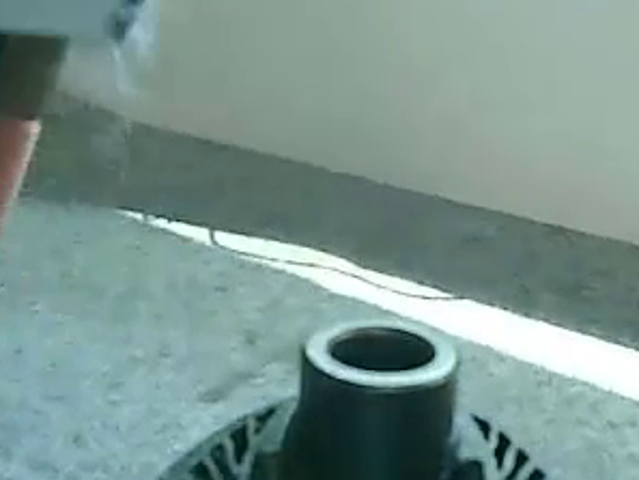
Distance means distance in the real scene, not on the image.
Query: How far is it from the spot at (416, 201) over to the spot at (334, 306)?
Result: That's roughly 0.134 m.
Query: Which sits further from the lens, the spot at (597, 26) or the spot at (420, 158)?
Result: The more distant is the spot at (420, 158).
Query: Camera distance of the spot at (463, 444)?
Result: Depth: 0.116 m.
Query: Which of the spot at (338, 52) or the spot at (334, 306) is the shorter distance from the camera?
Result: The spot at (334, 306) is closer.
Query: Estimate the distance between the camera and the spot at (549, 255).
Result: It's roughly 0.499 m from the lens.
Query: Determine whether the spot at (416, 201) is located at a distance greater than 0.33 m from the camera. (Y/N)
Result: Y
